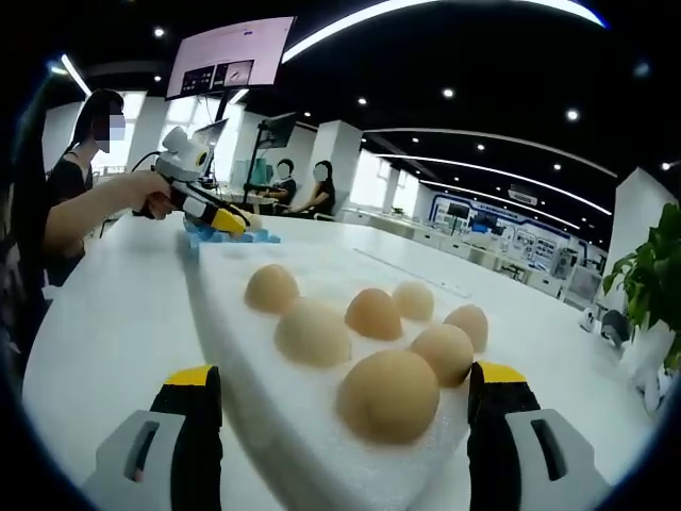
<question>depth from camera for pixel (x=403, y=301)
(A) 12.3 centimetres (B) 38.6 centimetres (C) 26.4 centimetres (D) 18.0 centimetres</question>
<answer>D</answer>
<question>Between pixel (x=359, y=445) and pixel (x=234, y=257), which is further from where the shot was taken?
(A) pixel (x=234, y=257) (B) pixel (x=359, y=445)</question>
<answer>A</answer>
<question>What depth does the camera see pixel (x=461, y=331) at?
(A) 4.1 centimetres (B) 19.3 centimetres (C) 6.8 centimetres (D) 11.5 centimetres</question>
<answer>D</answer>
